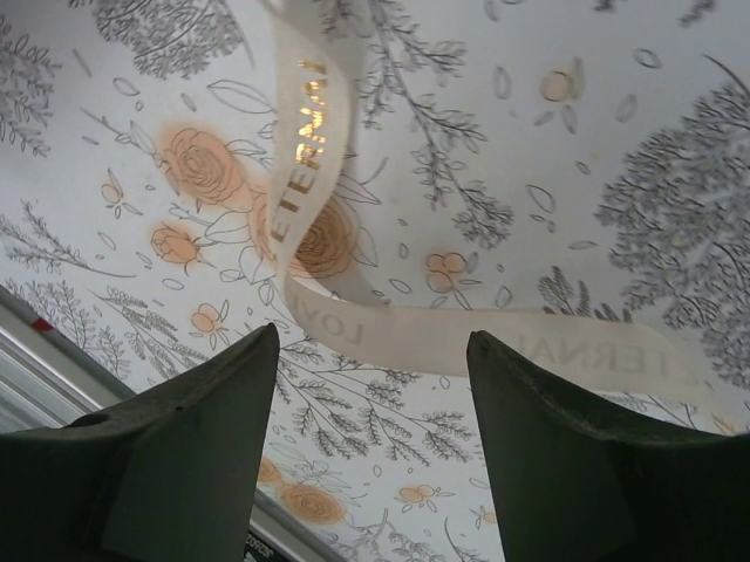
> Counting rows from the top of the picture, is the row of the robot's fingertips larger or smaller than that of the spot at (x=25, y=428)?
Smaller.
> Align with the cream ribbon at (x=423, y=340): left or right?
Right.
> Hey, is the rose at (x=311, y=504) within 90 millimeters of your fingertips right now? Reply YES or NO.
NO.
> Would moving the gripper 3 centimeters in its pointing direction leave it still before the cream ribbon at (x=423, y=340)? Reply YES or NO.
NO.
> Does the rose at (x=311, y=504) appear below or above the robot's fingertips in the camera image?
Below.
